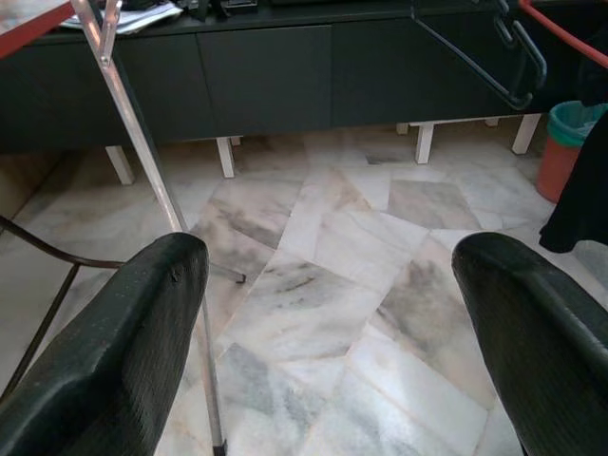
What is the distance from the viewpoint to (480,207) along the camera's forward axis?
47.73 inches

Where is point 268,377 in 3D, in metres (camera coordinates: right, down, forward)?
(-0.083, 0.313, 0.831)

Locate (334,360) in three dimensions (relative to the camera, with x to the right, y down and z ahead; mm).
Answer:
(61, 284, 855)

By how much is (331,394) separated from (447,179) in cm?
85.5

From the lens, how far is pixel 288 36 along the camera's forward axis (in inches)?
40.22

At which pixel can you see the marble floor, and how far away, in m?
(313, 286), 1.010 m

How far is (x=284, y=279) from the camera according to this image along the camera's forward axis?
1.03m

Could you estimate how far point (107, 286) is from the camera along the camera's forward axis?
0.243 ft

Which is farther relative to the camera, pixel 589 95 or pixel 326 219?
pixel 326 219

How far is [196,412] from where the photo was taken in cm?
78.1

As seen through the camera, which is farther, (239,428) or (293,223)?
(293,223)

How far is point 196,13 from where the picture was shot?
3.547 ft

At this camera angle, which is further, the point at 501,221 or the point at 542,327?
the point at 501,221

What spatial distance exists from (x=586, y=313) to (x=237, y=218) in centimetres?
118.7

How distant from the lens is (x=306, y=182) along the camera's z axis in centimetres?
134.3

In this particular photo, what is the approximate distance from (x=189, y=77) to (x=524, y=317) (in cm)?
115.7

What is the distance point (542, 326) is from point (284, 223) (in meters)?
1.13

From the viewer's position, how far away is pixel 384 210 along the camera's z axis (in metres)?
1.22
